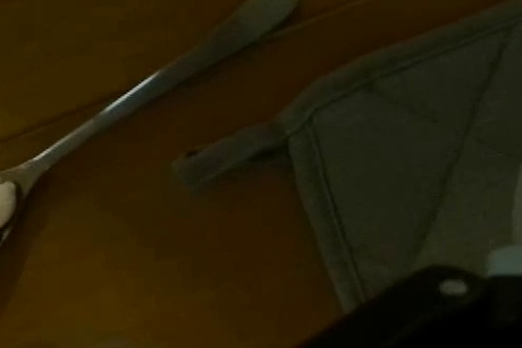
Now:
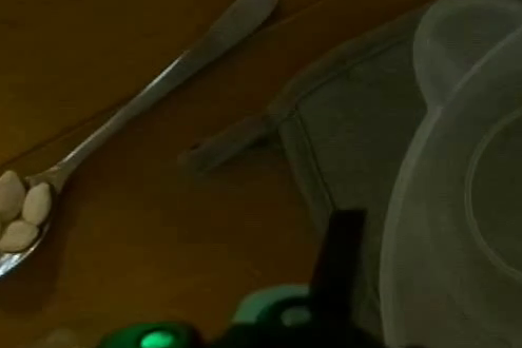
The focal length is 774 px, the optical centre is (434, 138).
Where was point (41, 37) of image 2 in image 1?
[22, 17]
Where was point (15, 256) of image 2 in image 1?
out of view
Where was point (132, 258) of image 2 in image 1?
[104, 276]
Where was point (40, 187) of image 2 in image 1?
[4, 186]
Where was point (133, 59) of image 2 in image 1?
[127, 51]
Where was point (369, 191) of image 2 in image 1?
[385, 215]
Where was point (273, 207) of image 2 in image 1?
[272, 228]
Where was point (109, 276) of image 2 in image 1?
[74, 295]
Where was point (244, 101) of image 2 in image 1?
[249, 109]
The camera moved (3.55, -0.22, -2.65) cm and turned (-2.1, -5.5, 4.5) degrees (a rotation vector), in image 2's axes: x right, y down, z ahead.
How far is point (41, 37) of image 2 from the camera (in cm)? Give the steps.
Same point in image 1: (22, 17)
Lens distortion: small
Without the rotation = (22, 17) rotated by (2.1, 5.5, -4.5) degrees = (102, 23)
Parallax in x = 102 − 41 = 61 px
Pixels from centre = 102 − 434 = -332 px
Depth = (focal length × move right − pixels from centre × move ahead) ÷ parallax = (774 × 3.55 − (-332) × (-2.65)) ÷ 61 = (2747.7 − 879.8) ÷ 61 = 1867.9 ÷ 61 = 30.6 cm
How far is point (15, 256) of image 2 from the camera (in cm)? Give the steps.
Same point in image 1: out of view, so can't triangulate
Depth by eye ≈ 30.4 cm
